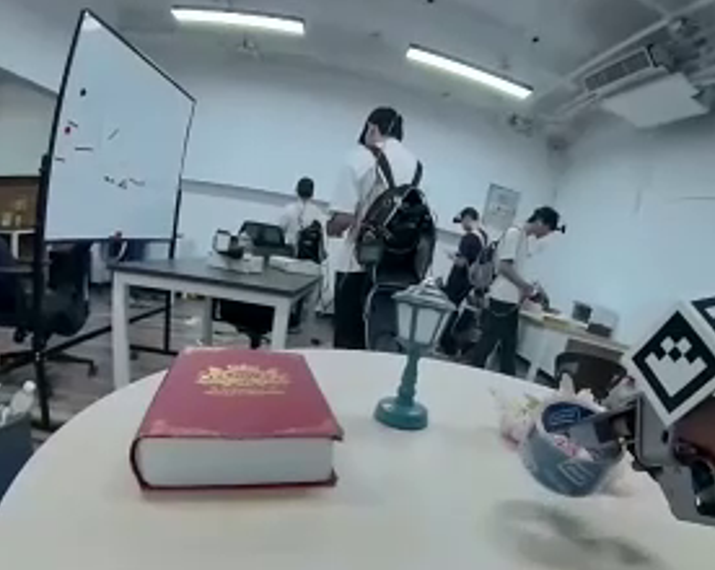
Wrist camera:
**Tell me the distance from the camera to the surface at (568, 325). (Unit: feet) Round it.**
11

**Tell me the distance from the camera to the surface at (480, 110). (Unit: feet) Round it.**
17

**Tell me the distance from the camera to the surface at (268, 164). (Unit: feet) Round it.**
16

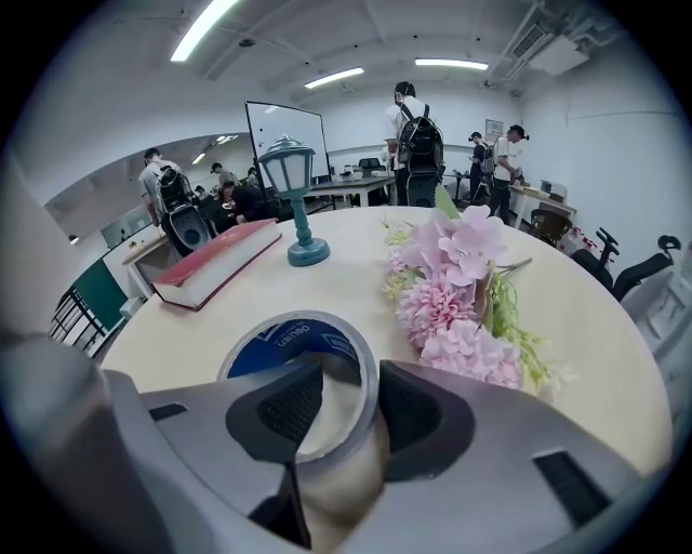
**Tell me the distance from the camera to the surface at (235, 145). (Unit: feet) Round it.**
11

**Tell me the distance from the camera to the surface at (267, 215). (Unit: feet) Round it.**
7

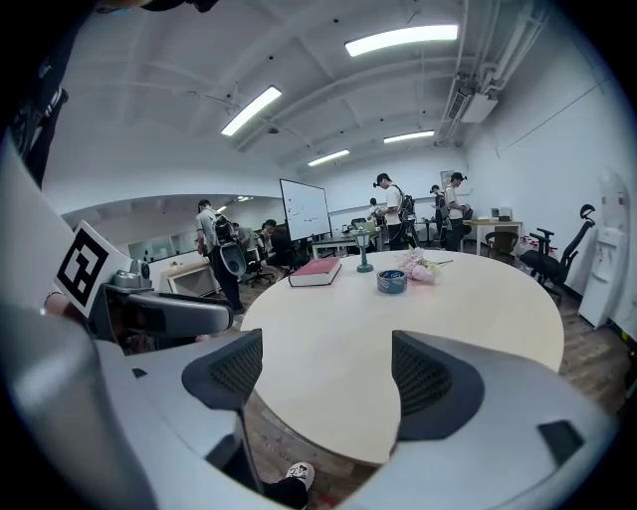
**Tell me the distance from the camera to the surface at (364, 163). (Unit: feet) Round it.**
15

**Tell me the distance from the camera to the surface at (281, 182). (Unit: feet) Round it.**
6

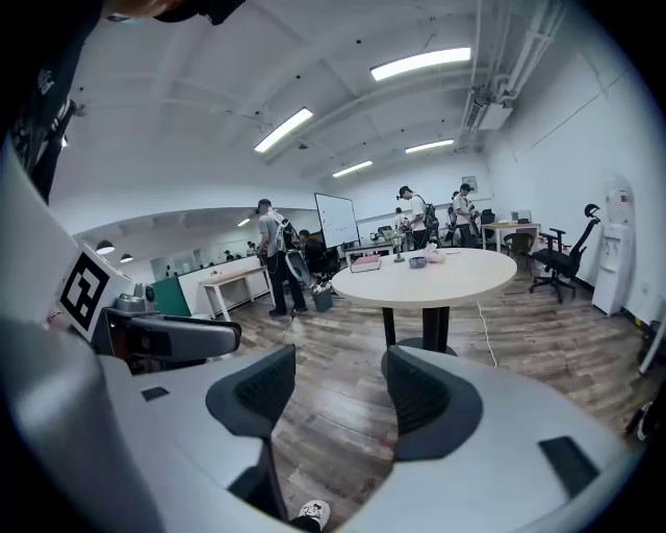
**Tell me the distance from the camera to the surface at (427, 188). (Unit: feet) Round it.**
14

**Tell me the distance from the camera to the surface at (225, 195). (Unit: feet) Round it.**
10

